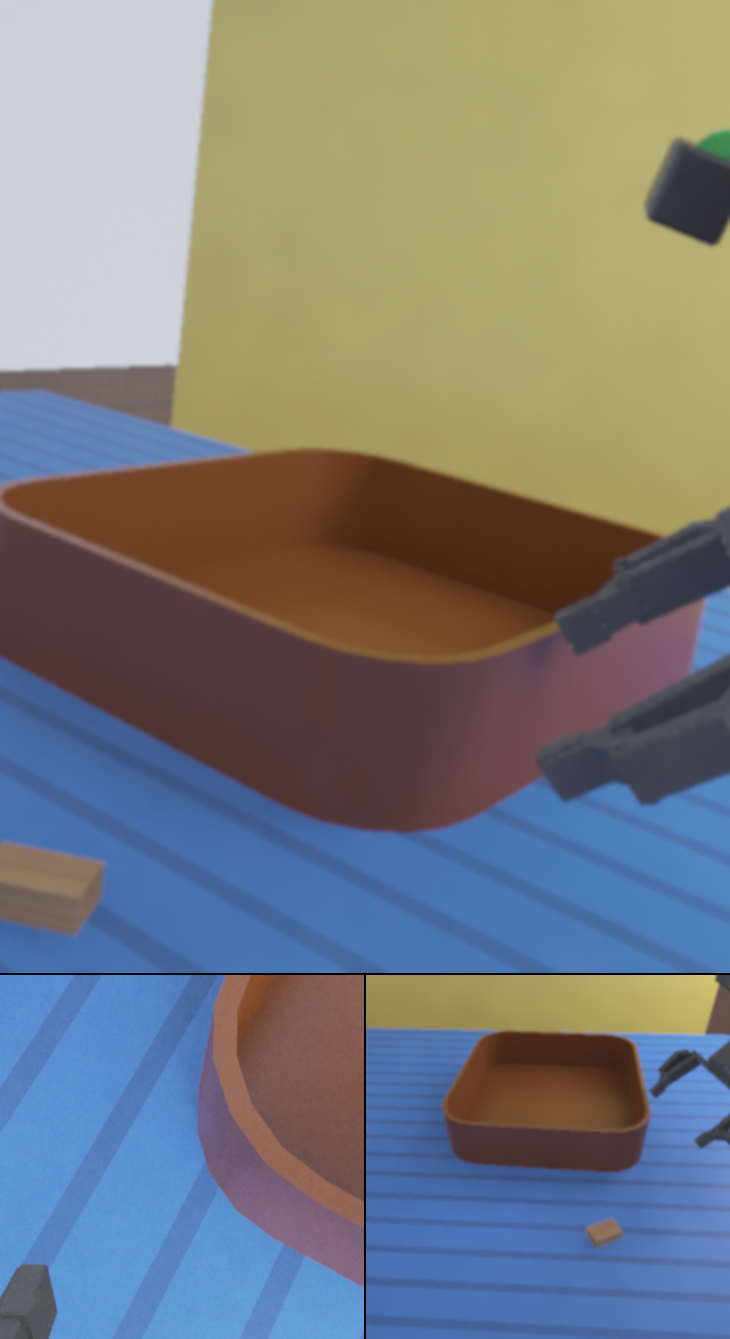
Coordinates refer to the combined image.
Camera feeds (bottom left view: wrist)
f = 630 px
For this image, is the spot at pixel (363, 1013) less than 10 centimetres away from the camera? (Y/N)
N
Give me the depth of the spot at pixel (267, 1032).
roughly 23.6 centimetres
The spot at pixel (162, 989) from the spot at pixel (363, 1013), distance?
roughly 7.9 centimetres
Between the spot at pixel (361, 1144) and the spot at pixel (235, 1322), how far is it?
roughly 7.9 centimetres
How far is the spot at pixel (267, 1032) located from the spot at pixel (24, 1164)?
roughly 10.1 centimetres
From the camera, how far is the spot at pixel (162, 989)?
roughly 24.2 centimetres
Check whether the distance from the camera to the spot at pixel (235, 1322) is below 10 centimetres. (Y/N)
N
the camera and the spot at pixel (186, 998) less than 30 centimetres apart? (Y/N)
Y
